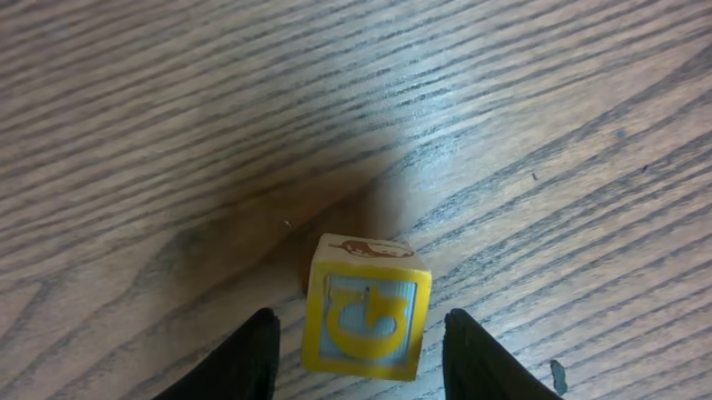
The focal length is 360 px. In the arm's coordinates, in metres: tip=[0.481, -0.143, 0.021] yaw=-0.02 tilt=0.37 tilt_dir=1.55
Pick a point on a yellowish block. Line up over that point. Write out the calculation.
Yellowish block: at (369, 277)
Going straight down, the gripper lands at: (353, 328)
Error right in the image ~ 0.004 m
Error up in the image ~ 0.016 m
Image right, in the arm's axes = (cos(yaw), sin(yaw)) = (cos(-0.02), sin(-0.02)) = (1.000, -0.020)
Image up, in the arm's axes = (-sin(yaw), cos(yaw)) = (0.020, 1.000)
Move = error right * image right + error up * image up = 0.004 * (1.000, -0.020) + 0.016 * (0.020, 1.000) = (0.004, 0.016) m
Target = tip + move = (0.481, -0.143) + (0.004, 0.016) = (0.485, -0.127) m
Distance to move = sqrt(0.004**2 + 0.016**2) = 0.016 m
Already lined up (within 0.02 m)? 0.016 < 0.02, so yes
